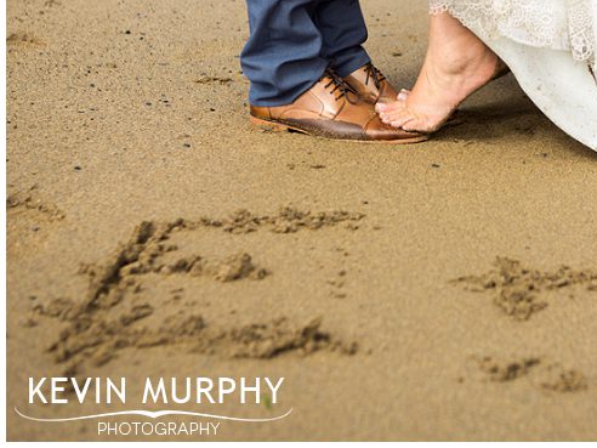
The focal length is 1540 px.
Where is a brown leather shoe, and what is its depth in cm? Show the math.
Pixel: (333, 115)
Edge pixels: (251, 105), (427, 137)
Span in the image = √((427 - 251)² + (137 - 105)²) = 179 px
Real span ≈ 30.0 cm
Distance = focal length × real span / span in the image = 1540 × 30.0 / 179 = 258.1 cm
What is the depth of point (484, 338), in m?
2.052
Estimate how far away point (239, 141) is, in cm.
254.7
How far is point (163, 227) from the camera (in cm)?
225.0
